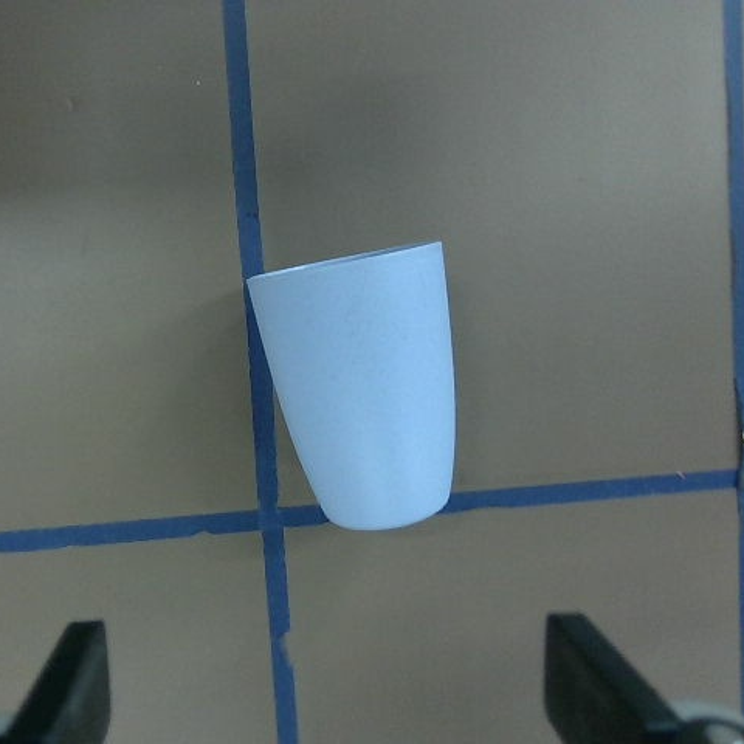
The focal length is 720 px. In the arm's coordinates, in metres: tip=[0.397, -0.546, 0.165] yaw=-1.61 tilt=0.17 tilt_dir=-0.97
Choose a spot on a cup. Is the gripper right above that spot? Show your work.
Cup: pixel (355, 326)
Going straight down, the gripper lands at: (249, 500)
Offset right in the image ≈ 0.031 m
Offset up in the image ≈ 0.073 m
Image right, in the arm's axes = (cos(yaw), sin(yaw)) = (cos(-1.61), sin(-1.61)) = (-0.039, -0.999)
Image up, in the arm's axes = (-sin(yaw), cos(yaw)) = (0.999, -0.039)
Move = offset right × image right + offset up × image up = 0.031 × (-0.039, -0.999) + 0.073 × (0.999, -0.039) = (0.072, -0.034) m
New position = tip + move = (0.397, -0.546) + (0.072, -0.034) = (0.469, -0.580) m
Length of the move = √(0.072² + (-0.034)²) = 0.080 m
Lined up (within 0.02 m)? 0.080 ≥ 0.02, so no
